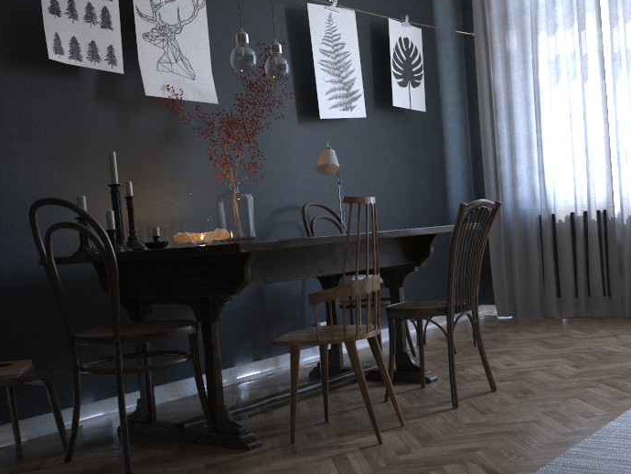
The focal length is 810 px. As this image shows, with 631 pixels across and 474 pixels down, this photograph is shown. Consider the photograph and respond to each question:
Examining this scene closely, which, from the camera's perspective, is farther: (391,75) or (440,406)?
(391,75)

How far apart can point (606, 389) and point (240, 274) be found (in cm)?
162

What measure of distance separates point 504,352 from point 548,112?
2.11 metres

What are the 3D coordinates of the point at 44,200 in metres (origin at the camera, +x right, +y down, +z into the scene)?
(-0.87, -0.12, 2.64)

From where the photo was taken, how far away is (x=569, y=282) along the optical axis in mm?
5682

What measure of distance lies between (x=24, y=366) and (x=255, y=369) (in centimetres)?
160

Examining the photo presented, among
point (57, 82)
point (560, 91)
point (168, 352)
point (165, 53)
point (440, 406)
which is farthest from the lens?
point (560, 91)

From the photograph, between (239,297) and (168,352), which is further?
(239,297)

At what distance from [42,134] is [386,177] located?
8.36 ft

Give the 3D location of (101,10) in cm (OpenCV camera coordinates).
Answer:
(-94, -99, 361)

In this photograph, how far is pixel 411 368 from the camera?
12.5 feet

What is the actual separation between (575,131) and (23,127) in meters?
3.75

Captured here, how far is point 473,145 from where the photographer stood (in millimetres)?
6309

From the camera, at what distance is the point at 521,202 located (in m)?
5.92

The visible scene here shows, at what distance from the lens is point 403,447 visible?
2.66m

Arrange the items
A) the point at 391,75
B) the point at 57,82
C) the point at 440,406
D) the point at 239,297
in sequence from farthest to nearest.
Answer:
the point at 391,75 → the point at 239,297 → the point at 57,82 → the point at 440,406

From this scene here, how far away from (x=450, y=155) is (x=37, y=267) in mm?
3543

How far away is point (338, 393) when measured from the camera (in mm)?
3661

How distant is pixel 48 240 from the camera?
277cm

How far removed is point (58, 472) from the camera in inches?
107

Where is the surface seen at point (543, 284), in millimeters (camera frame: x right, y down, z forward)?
(1655, 342, 5851)

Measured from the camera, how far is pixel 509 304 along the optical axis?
6.01 metres

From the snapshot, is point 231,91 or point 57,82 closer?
point 57,82
